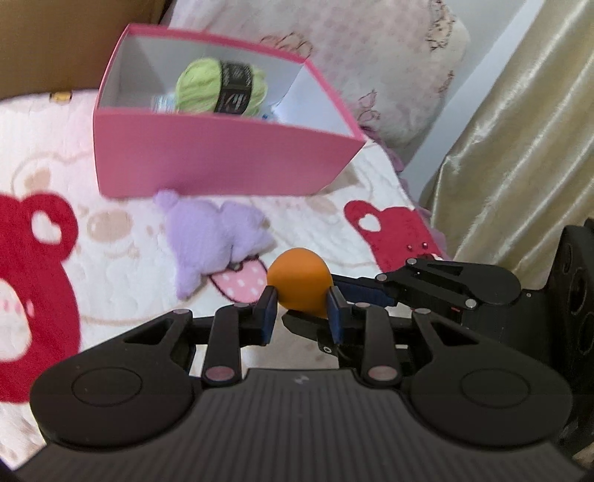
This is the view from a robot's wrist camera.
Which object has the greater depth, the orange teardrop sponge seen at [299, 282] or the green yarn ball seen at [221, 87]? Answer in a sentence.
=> I think the green yarn ball.
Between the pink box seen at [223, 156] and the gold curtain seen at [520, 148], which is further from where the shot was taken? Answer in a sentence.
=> The farther one is the gold curtain.
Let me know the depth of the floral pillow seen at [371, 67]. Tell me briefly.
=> Roughly 44.6 centimetres.
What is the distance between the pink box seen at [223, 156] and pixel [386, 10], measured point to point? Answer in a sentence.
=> It's about 40.2 centimetres.
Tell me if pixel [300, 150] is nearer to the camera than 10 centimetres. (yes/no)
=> no
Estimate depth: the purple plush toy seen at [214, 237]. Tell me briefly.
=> 24.3 centimetres.
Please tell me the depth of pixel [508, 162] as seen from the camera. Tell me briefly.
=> Estimated at 58.8 centimetres.
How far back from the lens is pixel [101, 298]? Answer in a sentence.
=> It's roughly 19.4 centimetres from the lens.
